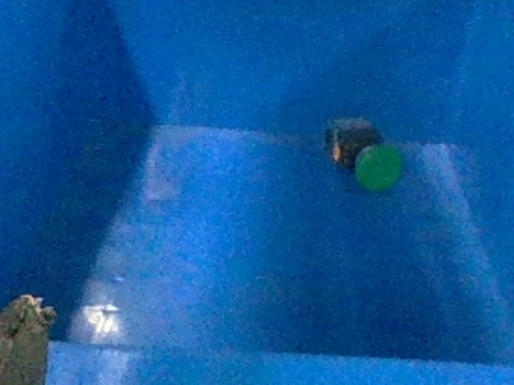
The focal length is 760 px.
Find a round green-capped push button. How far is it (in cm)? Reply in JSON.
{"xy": [378, 163], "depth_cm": 59.8}
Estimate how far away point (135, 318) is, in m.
0.467
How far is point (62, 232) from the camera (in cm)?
53.1
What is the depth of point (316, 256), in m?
0.531
